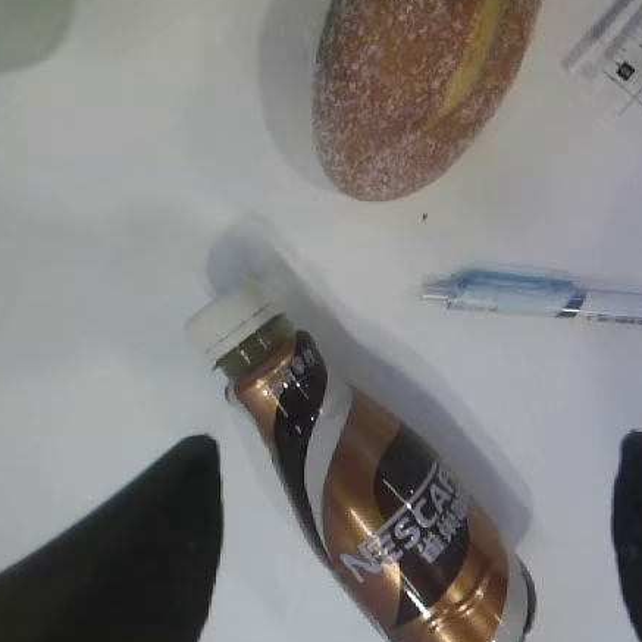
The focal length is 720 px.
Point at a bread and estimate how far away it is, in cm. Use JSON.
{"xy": [422, 47], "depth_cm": 21.3}
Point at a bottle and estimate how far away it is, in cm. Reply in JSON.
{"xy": [385, 516], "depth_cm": 24.8}
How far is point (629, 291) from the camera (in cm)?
28.6
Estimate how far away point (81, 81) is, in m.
0.276
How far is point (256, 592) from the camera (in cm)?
31.6
